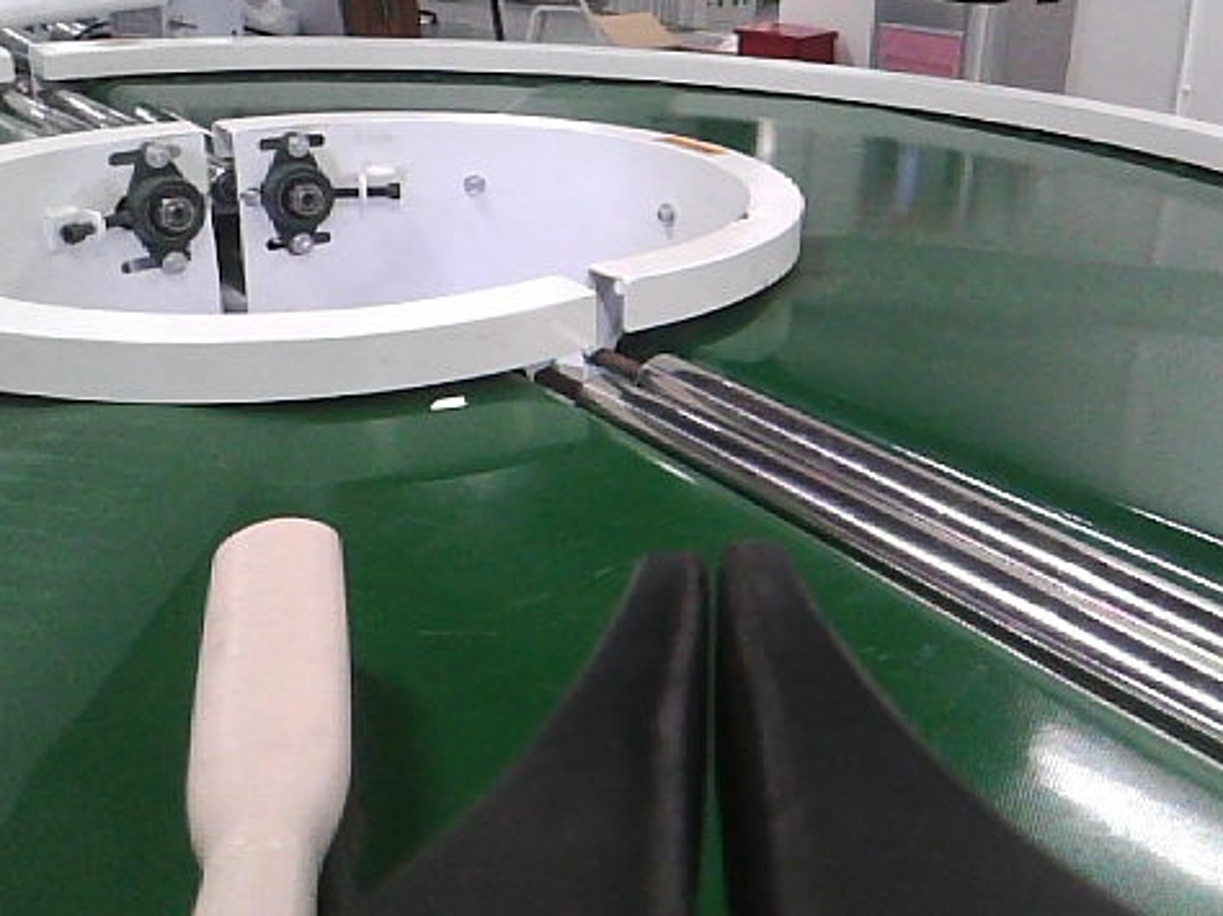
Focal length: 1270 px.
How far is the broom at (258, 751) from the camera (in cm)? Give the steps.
Real size ≈ 3.8 cm
Edges: (190, 747), (350, 757)
Apparent size = √((350 - 190)² + (757 - 747)²) = 160 px
Distance from the camera = focal length · real size / apparent size = 1270 · 3.8 / 160 = 30.2 cm
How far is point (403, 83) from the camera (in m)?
1.615
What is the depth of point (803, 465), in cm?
58.9
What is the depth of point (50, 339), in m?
0.604
